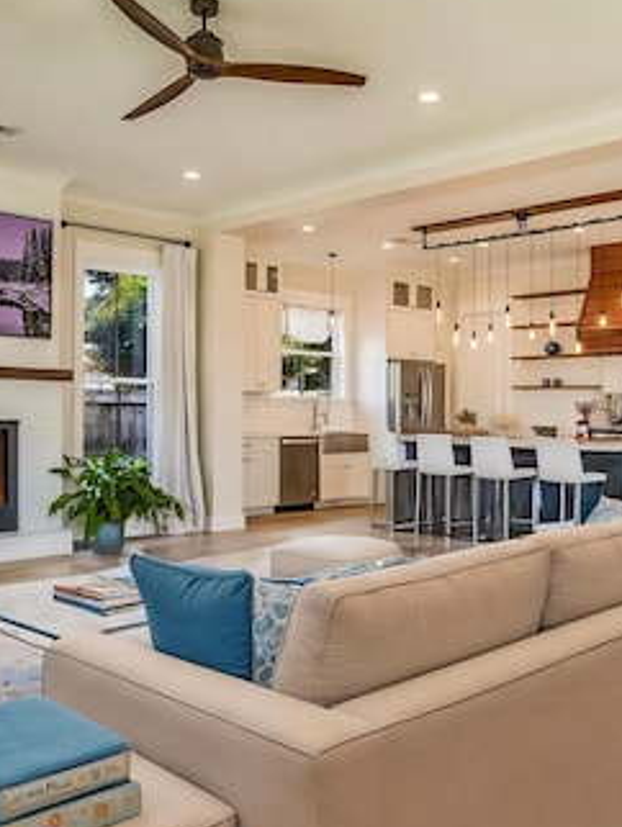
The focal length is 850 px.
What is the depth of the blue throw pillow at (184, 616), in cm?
164.3
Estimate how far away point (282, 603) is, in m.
1.58
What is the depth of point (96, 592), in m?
3.27
